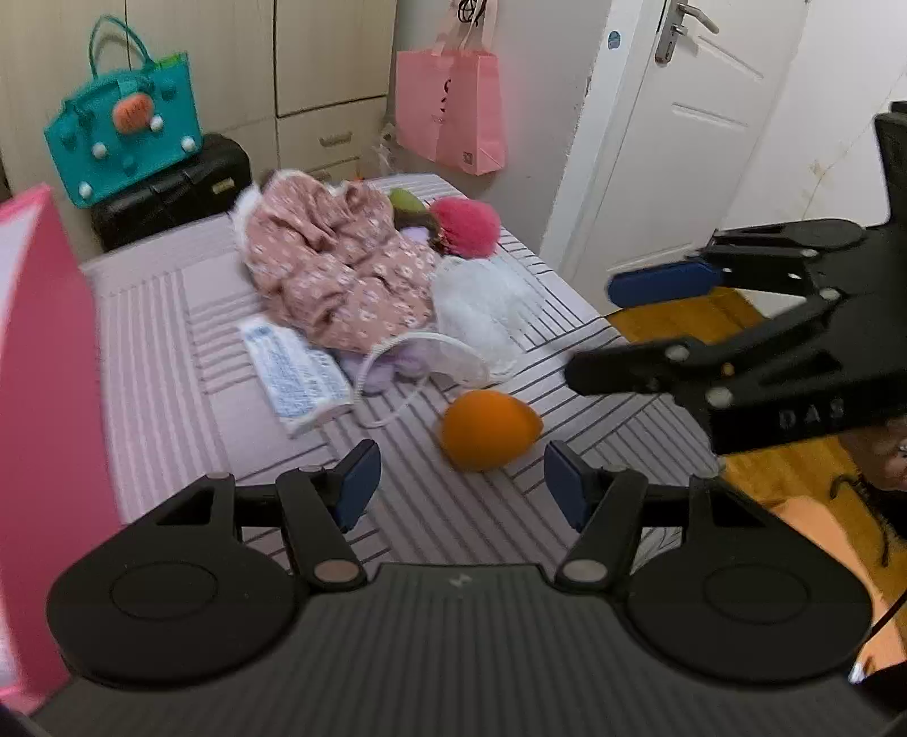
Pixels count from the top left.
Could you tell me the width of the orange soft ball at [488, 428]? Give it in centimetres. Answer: 5.1 centimetres
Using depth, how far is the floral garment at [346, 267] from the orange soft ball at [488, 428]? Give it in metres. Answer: 0.101 metres
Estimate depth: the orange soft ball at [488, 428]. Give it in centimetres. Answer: 19.1 centimetres
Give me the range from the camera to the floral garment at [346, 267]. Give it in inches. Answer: 7.7 inches
